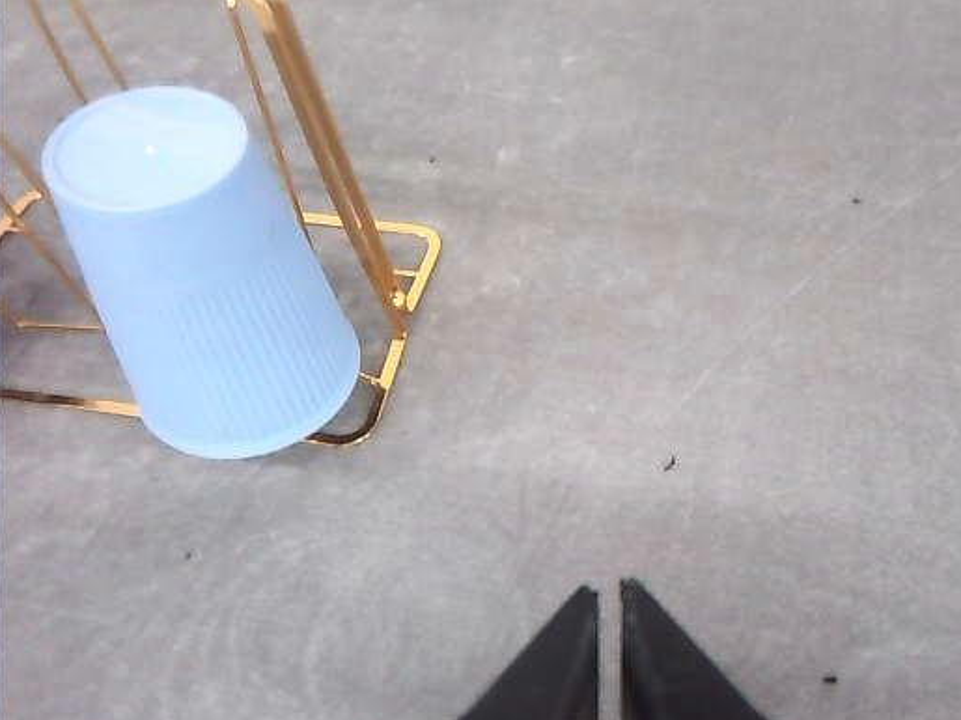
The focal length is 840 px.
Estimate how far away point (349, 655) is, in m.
0.310
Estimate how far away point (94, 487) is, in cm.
35.1
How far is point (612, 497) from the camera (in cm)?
34.2
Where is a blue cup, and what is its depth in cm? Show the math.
Pixel: (228, 329)
Edge pixels: (129, 91), (279, 449)
Size in the image = √((279 − 129)² + (449 − 91)²) = 388 px
Real size ≈ 12.5 cm
Distance = focal length × real size / size in the image = 840 × 12.5 / 388 = 27.1 cm
